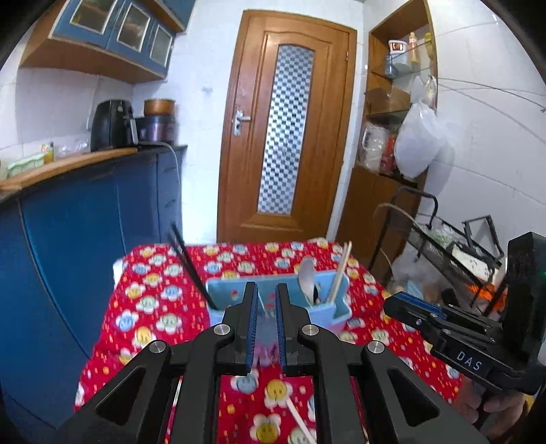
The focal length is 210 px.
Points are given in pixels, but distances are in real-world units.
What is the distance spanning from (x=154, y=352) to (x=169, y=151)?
1.320 meters

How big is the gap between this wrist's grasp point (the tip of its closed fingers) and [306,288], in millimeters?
154

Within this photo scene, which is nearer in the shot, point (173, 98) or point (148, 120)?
point (148, 120)

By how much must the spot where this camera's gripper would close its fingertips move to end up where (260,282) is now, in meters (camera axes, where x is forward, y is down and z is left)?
(0.135, 0.027, 0.010)

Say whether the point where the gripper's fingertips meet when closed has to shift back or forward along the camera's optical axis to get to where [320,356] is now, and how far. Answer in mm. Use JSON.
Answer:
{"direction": "back", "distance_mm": 66}

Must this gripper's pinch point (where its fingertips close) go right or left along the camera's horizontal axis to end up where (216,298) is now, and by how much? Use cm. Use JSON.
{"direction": "left", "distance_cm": 6.6}

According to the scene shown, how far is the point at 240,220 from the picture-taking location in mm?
1582

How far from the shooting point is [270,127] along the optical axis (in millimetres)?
1307

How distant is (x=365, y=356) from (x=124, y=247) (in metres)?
1.017

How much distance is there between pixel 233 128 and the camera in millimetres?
1295

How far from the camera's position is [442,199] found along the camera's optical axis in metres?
0.540

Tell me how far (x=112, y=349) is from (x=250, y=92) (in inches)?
58.77

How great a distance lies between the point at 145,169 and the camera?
0.901 metres

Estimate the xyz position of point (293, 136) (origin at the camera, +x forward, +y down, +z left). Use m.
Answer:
(1.342, -0.670, -0.175)

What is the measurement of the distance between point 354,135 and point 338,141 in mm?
134

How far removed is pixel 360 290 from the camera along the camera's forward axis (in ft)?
1.393

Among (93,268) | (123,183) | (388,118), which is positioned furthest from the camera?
(388,118)

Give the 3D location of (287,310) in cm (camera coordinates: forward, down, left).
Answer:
(9.3, 3.5, -0.9)

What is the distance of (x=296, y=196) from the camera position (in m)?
1.519

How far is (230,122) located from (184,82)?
499 millimetres

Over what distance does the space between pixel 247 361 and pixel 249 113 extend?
1.470 meters

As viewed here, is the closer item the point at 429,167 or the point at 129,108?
the point at 429,167

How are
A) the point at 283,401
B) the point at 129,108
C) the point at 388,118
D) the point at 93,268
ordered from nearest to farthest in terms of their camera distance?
the point at 283,401 < the point at 93,268 < the point at 129,108 < the point at 388,118

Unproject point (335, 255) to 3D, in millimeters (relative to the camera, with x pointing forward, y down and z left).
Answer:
(562, 60, -186)

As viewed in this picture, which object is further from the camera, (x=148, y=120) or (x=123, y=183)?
(x=148, y=120)

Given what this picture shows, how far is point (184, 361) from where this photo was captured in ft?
0.204

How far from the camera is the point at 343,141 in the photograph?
1345 mm
